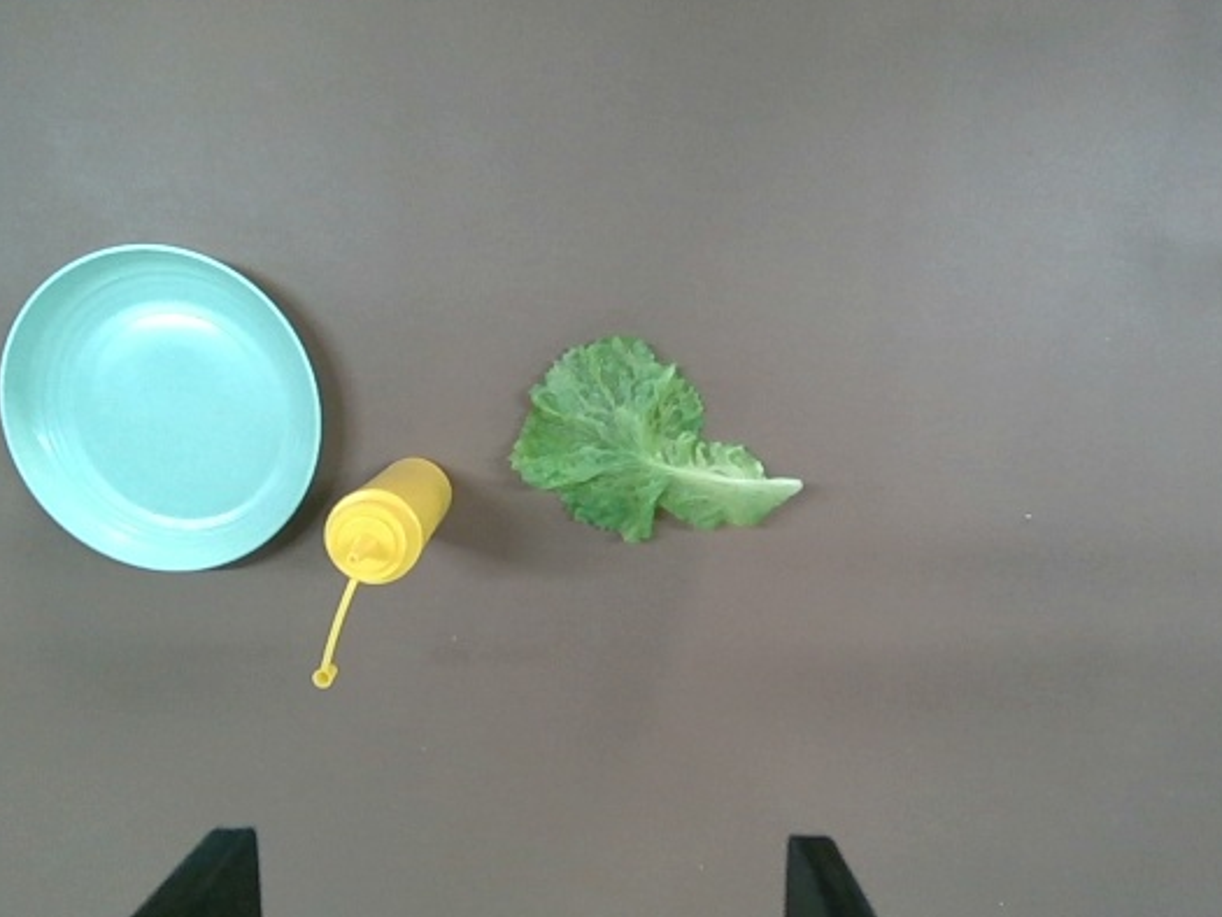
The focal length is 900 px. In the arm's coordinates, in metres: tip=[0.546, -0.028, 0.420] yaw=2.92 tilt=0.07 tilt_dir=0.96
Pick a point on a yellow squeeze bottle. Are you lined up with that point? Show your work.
Yellow squeeze bottle: at (382, 529)
Spot straight below the gripper: (584, 501)
Gap right in the picture ≈ -0.093 m
Gap up in the picture ≈ 0.010 m, ignoring height (the point only appears below the landing spot because of the viewpoint)
Picture right, in the arm's axes = (cos(yaw), sin(yaw)) = (cos(2.92), sin(2.92)) = (-0.976, 0.220)
Picture up, in the arm's axes = (-sin(yaw), cos(yaw)) = (-0.220, -0.976)
Move = gap right × picture right + gap up × picture up = -0.093 × (-0.976, 0.220) + 0.010 × (-0.220, -0.976) = (0.089, -0.030) m
New position = tip + move = (0.546, -0.028) + (0.089, -0.030) = (0.635, -0.058) m
Length of the move = √(0.089² + (-0.030)²) = 0.094 m
Lined up (within 0.02 m)? 0.094 ≥ 0.02, so no
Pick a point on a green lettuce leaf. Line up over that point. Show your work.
Green lettuce leaf: at (643, 441)
Spot straight below the gripper: (584, 501)
Gap right in the picture ≈ 0.037 m
Gap up in the picture ≈ 0.038 m
Picture right, in the arm's axes = (cos(yaw), sin(yaw)) = (cos(2.92), sin(2.92)) = (-0.976, 0.220)
Picture up, in the arm's axes = (-sin(yaw), cos(yaw)) = (-0.220, -0.976)
Move = gap right × picture right + gap up × picture up = 0.037 × (-0.976, 0.220) + 0.038 × (-0.220, -0.976) = (-0.044, -0.029) m
New position = tip + move = (0.546, -0.028) + (-0.044, -0.029) = (0.502, -0.057) m
Length of the move = √((-0.044)² + (-0.029)²) = 0.053 m
Lined up before the move (within 0.02 m)? 0.053 ≥ 0.02, so no
